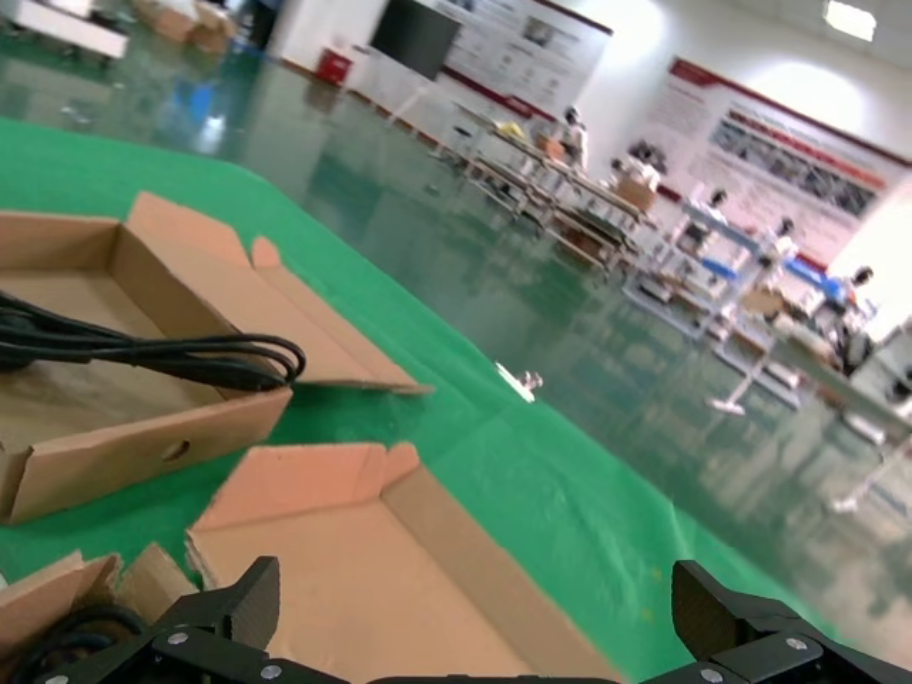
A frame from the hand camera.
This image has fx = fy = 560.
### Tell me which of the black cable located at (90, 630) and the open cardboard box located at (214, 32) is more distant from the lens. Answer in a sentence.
The open cardboard box is further.

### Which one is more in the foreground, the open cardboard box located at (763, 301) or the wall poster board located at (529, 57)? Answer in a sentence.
The open cardboard box sits closer.

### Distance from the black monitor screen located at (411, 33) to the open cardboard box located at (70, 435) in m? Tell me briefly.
Looks like 6.660 metres.

